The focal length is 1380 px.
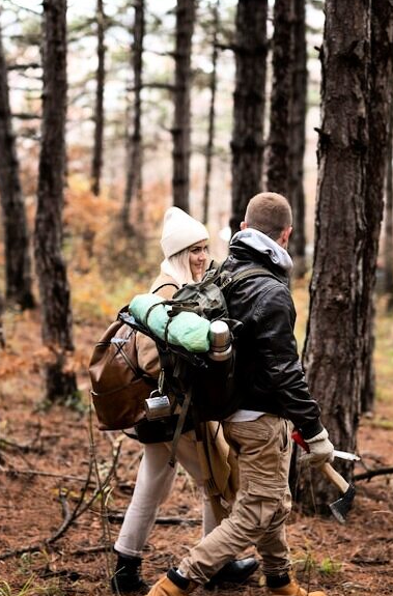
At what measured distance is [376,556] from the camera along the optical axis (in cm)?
939

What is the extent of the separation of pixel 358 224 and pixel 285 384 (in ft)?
10.7

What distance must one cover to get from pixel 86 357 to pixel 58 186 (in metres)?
2.05

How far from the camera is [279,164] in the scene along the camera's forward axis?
16.2m

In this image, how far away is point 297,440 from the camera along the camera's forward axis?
290 inches

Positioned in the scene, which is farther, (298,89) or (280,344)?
(298,89)

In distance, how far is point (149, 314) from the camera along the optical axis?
22.6 feet

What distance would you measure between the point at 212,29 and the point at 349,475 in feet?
108

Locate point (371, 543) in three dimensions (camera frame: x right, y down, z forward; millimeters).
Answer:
(1246, 1747, 9807)

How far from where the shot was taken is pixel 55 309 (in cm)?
1629

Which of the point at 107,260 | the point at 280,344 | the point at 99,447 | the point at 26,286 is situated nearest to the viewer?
the point at 280,344

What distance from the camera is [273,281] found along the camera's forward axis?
706 centimetres

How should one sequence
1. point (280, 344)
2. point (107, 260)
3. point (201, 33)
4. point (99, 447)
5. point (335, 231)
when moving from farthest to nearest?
point (201, 33) > point (107, 260) > point (99, 447) > point (335, 231) > point (280, 344)

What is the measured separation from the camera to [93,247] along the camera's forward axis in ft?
120

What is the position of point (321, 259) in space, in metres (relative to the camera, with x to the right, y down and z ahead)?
(0.92, -0.28, 10.09)

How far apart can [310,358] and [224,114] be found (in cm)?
4992

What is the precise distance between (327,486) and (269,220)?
363 cm

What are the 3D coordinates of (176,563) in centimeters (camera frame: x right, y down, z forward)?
(-13, 176, 914)

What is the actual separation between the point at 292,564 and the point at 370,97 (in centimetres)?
416

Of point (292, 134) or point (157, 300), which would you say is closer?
point (157, 300)

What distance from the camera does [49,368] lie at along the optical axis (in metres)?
16.5

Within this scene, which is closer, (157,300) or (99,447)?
(157,300)

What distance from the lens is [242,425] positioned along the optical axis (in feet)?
23.4
